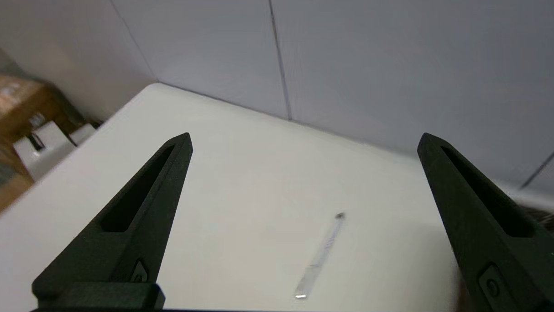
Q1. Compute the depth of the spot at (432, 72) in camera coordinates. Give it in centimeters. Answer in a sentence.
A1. From the lens, the spot at (432, 72) is about 39.1 cm away.

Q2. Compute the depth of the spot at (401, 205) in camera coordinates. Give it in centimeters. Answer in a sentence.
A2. From the lens, the spot at (401, 205) is about 46.9 cm away.

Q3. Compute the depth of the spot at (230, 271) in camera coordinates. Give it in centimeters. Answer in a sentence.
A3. From the lens, the spot at (230, 271) is about 44.6 cm away.

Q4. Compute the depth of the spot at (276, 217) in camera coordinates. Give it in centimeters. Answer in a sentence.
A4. From the lens, the spot at (276, 217) is about 49.3 cm away.

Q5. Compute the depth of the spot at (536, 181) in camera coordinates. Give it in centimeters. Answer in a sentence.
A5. From the lens, the spot at (536, 181) is about 44.1 cm away.

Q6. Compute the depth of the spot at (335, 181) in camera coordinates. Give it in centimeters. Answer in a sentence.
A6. From the lens, the spot at (335, 181) is about 52.0 cm away.

